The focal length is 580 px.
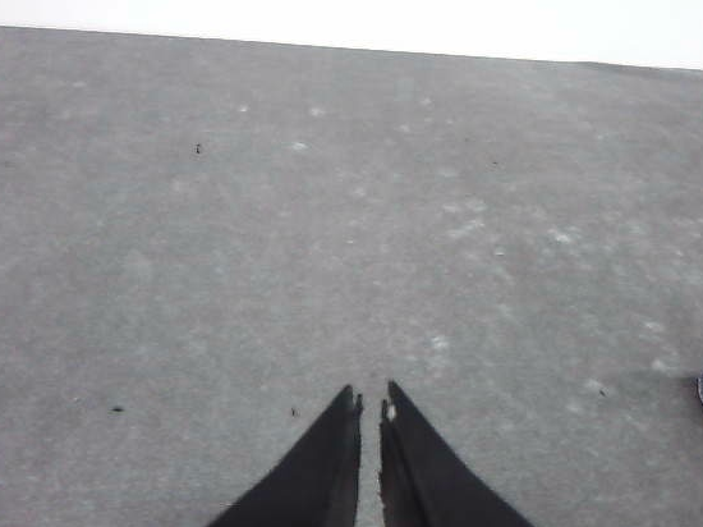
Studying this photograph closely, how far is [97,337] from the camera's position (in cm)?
28.3

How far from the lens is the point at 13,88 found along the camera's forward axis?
0.512m

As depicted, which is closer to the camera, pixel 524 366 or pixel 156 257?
pixel 524 366

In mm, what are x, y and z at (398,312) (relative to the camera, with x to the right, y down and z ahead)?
(26, 27, 316)

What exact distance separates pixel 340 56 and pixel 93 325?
483 mm

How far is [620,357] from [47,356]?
28.1cm

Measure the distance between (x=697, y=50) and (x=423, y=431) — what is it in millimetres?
826

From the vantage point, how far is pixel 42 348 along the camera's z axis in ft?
0.901

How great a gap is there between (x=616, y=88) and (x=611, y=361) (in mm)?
477

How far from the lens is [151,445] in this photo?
23.7 cm

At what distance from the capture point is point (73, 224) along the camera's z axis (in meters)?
0.357

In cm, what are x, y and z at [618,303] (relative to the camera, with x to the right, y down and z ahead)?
(15.7, 2.4, 33.9)

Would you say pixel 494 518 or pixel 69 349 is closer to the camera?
pixel 494 518

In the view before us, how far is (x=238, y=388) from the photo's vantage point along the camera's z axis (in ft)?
0.866

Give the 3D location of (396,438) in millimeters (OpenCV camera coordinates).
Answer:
(8, 30, 99)

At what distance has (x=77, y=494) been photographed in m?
0.218

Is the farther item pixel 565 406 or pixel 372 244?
pixel 372 244

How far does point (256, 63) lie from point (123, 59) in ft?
0.434

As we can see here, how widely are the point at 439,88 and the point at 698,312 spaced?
0.368 meters

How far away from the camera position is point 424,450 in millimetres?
95

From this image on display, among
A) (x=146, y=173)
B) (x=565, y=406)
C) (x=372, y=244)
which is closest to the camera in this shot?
(x=565, y=406)

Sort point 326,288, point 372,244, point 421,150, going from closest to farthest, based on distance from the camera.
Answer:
point 326,288
point 372,244
point 421,150

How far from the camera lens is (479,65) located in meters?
0.695
